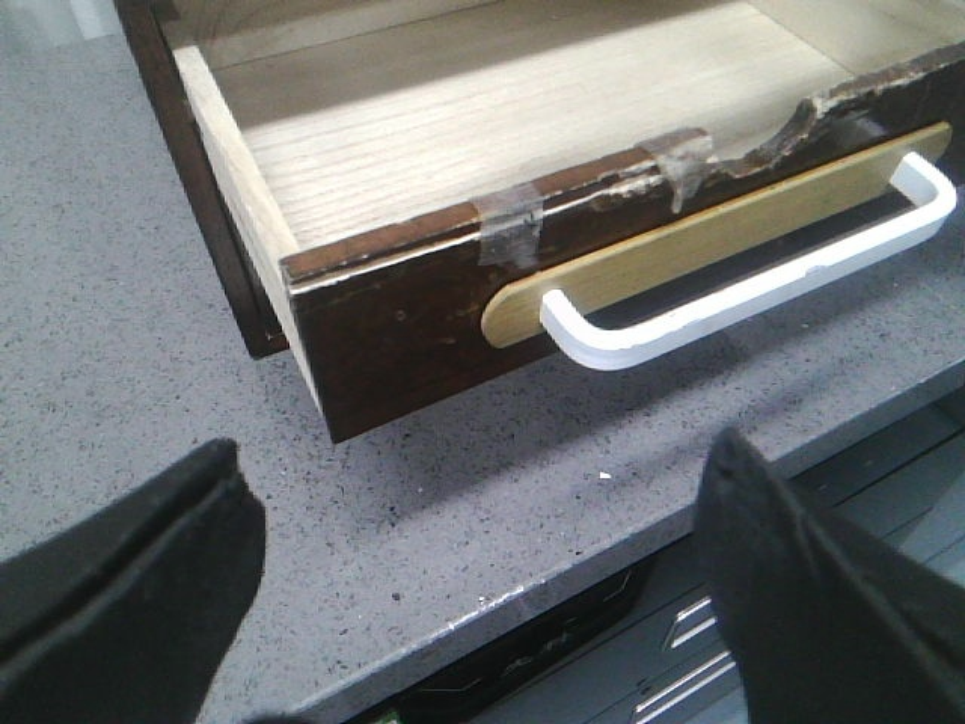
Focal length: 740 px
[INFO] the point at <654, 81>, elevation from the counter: 12.2 centimeters
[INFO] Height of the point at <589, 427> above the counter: 0.0 centimeters
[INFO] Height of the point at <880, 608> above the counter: 24.6 centimeters
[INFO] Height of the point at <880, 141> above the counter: 16.0 centimeters
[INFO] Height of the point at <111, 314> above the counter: 0.0 centimeters
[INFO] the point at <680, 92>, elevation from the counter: 12.2 centimeters
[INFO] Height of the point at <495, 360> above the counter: 12.1 centimeters
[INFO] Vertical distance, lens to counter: 31.8 centimeters
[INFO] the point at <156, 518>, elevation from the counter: 24.6 centimeters
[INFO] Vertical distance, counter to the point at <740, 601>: 22.2 centimeters
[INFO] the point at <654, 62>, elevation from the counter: 12.2 centimeters
